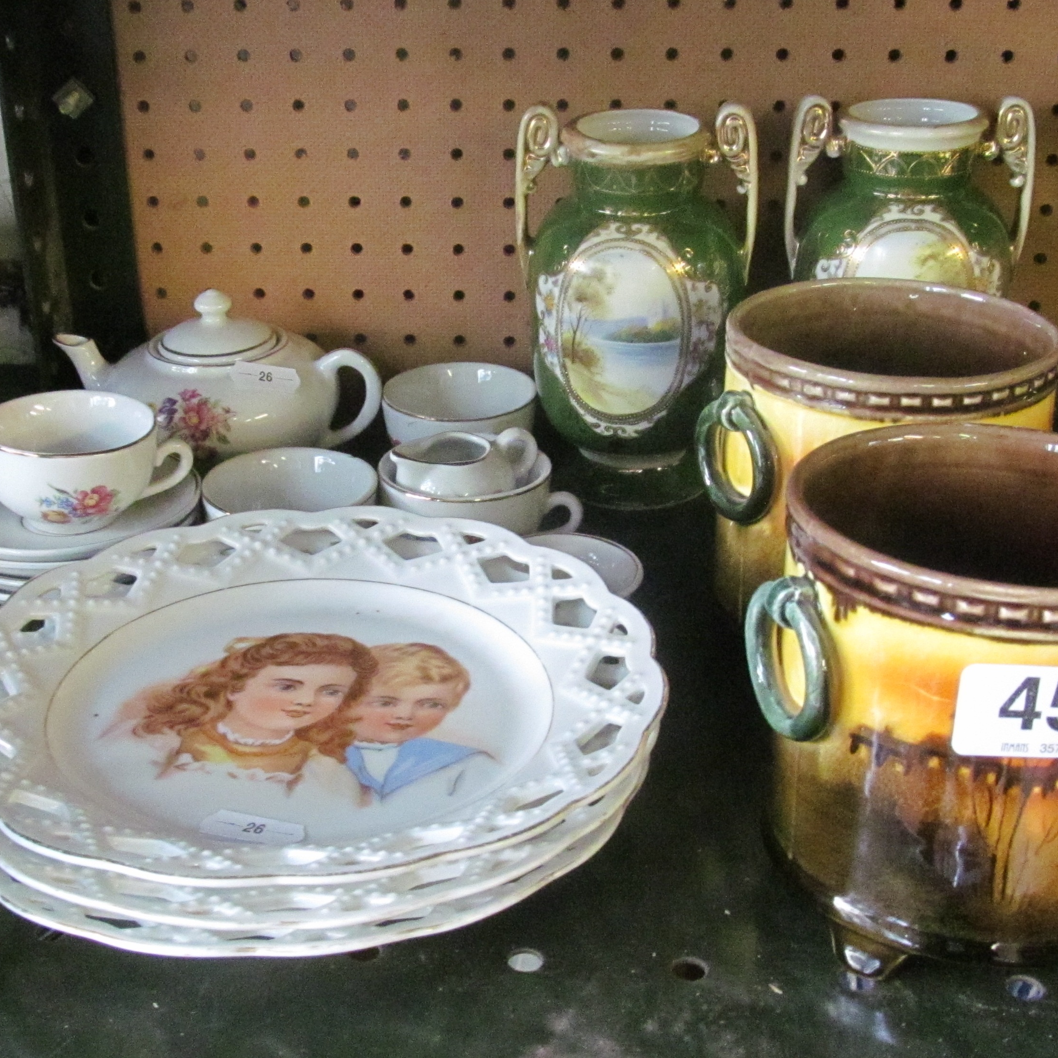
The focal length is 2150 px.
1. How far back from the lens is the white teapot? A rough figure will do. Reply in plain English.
Close to 880 millimeters.
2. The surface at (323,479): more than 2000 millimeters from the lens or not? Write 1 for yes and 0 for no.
0
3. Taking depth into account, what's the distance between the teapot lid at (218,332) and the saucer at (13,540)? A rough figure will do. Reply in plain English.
Around 130 millimeters, point to point.
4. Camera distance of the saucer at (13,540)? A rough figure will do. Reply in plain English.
The depth is 815 millimeters.
